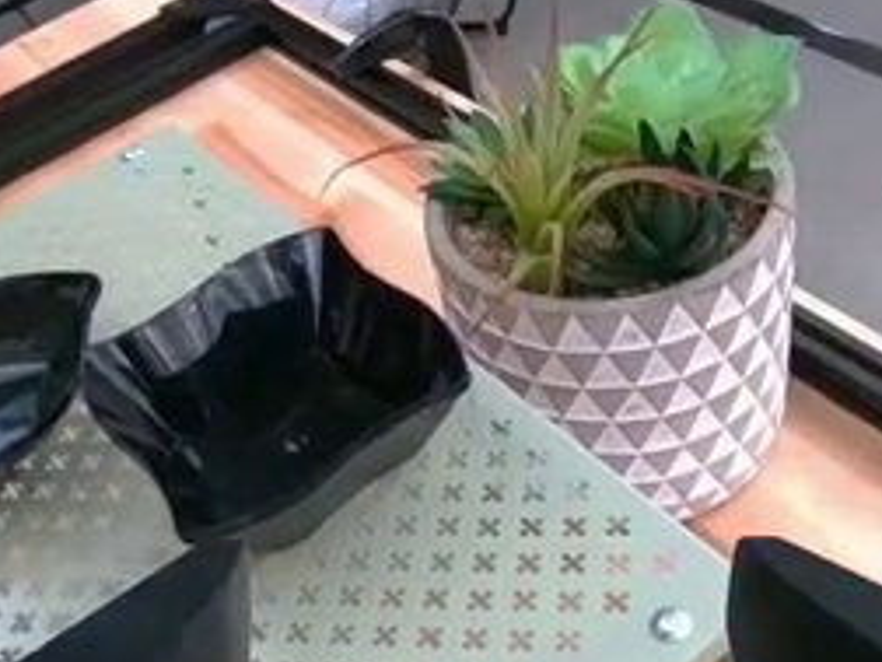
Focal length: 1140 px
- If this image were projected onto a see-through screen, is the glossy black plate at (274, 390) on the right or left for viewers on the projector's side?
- left
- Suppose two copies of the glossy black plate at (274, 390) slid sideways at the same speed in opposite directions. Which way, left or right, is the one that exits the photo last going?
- right
